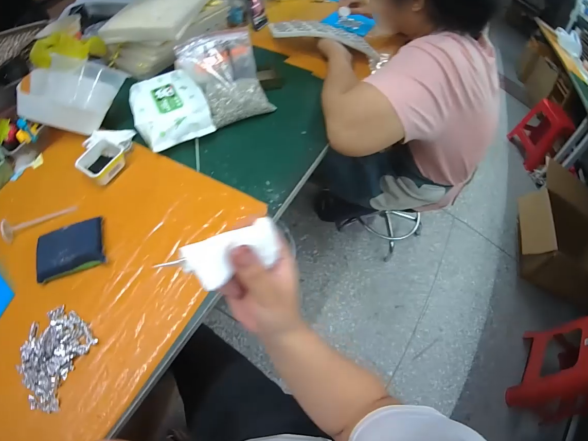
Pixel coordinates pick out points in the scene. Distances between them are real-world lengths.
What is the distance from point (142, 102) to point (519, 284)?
5.595 feet

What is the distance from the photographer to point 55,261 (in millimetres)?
339

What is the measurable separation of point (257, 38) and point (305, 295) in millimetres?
887

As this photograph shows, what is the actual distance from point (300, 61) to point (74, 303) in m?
0.671

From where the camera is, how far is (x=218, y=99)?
1.646ft

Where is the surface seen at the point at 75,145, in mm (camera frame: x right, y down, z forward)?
(-414, -153, 490)

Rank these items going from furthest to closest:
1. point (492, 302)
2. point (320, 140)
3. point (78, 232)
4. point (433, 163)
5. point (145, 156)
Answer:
point (492, 302)
point (433, 163)
point (320, 140)
point (145, 156)
point (78, 232)

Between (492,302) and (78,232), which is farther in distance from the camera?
(492,302)

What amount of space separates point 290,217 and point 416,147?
2.286ft

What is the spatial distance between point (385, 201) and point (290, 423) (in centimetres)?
67.0

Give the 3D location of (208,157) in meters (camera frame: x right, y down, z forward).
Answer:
(-0.139, -0.105, 0.501)

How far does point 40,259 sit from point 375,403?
48.1cm

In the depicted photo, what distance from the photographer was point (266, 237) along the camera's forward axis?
228 mm

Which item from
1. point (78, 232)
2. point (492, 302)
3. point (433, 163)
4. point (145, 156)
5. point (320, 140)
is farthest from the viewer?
point (492, 302)

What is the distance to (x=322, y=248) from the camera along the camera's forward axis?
1.289 metres

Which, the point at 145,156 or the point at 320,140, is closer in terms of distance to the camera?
the point at 145,156

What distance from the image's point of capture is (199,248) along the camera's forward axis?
207 mm

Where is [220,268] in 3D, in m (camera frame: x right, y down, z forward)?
(-0.049, 0.032, 0.207)

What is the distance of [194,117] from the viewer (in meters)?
0.482

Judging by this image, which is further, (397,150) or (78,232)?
(397,150)

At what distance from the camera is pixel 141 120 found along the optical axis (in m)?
0.480

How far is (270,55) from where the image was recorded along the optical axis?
69.0 cm

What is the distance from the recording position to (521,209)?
139.2 centimetres
